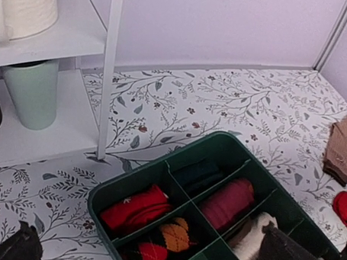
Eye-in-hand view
1. Quick check: how far is the spot at pixel 9,139 from the spot at pixel 173,171?
[A] 253 mm [B] 130 mm
A
2. what is distance of the argyle roll at 162,239 to the camera
[A] 194 mm [B] 573 mm [C] 399 mm [D] 278 mm
D
3. Along the viewing direction, how far away is the red roll at 135,207?
[A] 470 mm [B] 304 mm
B
4. depth from camera for the spot at pixel 9,139
[A] 341 mm [B] 542 mm
A
5. Estimate the distance from the camera to the spot at pixel 191,168.
[A] 751 mm [B] 360 mm
B
